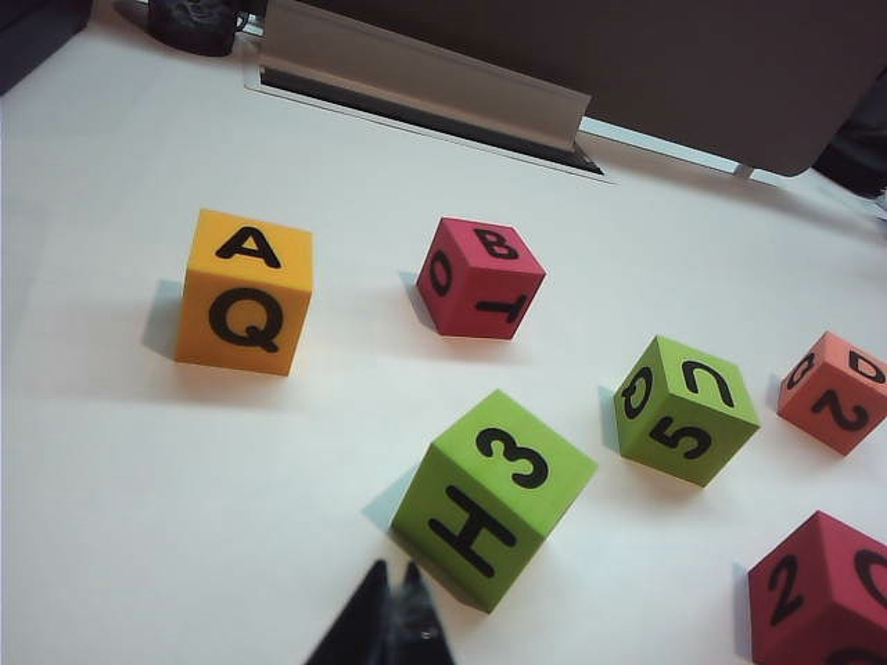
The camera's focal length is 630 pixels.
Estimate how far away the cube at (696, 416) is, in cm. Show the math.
Physical size ≈ 7.3 cm
Endpoints: (620, 387), (748, 436)
Size in pixels = √((748 - 620)² + (436 - 387)²) = 137 px
Distance from the camera = focal length × physical size / size in pixels = 630 × 7.3 / 137 = 33.6 cm
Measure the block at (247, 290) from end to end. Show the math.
Physical size ≈ 6.9 cm
Endpoints: (237, 367), (257, 220)
Size in pixels = √((257 - 237)² + (367 - 220)²) = 148 px
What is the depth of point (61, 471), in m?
0.223
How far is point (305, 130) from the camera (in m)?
0.521
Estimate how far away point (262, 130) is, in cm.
49.3
